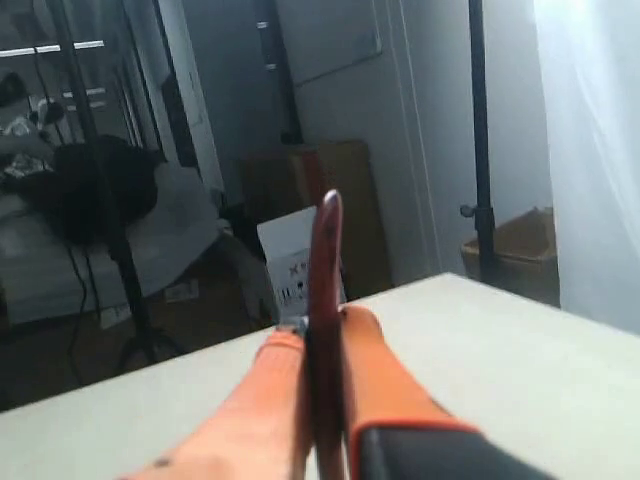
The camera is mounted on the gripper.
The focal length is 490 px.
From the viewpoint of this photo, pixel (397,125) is 138.4 centimetres away.
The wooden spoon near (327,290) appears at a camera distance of 10.6 centimetres.
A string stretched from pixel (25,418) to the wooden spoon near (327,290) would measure 50.5 centimetres.
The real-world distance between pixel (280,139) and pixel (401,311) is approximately 166.7 centimetres.
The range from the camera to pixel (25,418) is 48.2 centimetres.
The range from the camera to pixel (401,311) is 57.1 centimetres.
